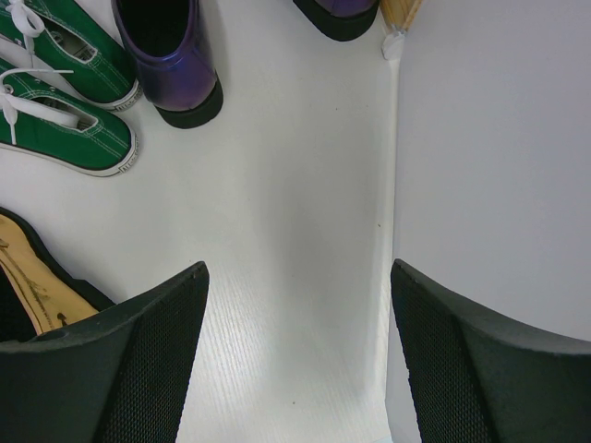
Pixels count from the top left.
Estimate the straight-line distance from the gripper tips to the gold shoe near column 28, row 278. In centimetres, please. About 27.4 cm.
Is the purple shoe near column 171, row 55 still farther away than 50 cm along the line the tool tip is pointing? Nope.
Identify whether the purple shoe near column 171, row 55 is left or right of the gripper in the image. Left.
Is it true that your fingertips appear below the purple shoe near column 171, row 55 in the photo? Yep.
